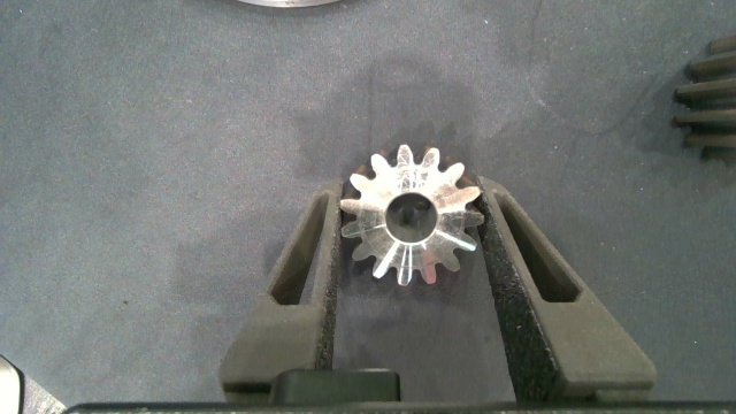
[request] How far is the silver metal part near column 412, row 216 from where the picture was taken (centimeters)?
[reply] 11.4
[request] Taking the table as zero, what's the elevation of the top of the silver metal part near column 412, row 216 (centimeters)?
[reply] 2.6
